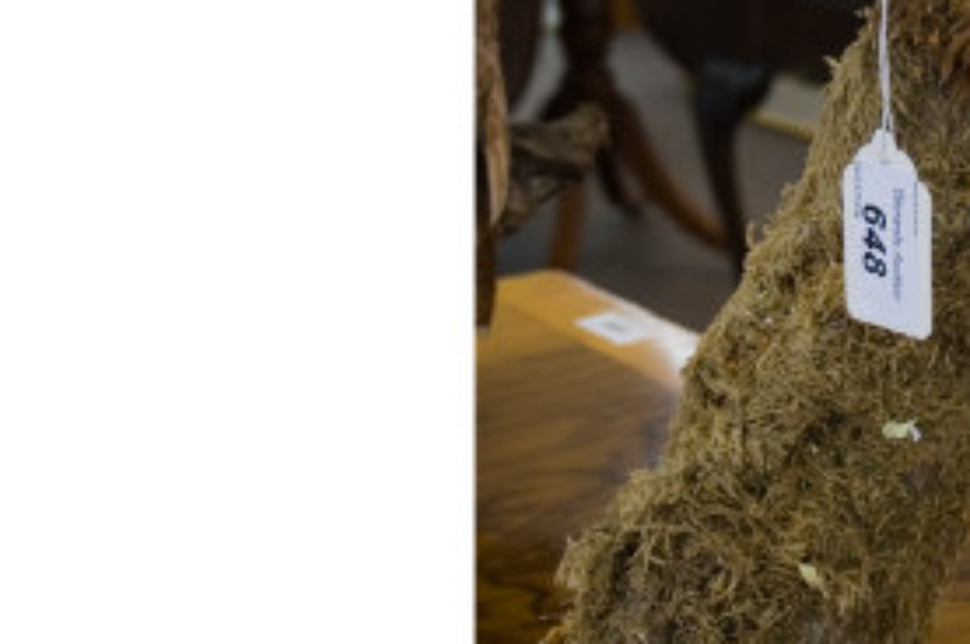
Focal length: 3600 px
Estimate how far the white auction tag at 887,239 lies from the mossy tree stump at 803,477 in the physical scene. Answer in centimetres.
about 6.9 centimetres

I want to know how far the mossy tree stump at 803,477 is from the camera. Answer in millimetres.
about 876 millimetres

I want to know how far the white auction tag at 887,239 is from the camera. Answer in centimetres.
about 84.7 centimetres

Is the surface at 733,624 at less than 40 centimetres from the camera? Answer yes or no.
no

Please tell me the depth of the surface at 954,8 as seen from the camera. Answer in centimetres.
about 86.3 centimetres

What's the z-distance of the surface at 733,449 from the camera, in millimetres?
about 877 millimetres

